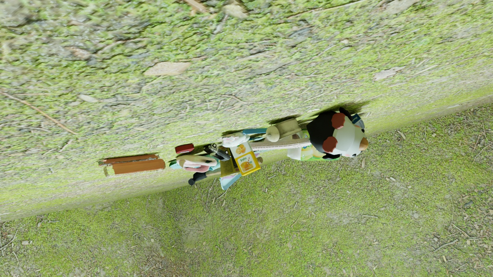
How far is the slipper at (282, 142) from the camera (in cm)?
117.0
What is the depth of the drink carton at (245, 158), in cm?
110.5
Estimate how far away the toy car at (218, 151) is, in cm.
115.1
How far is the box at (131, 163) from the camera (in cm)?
99.5
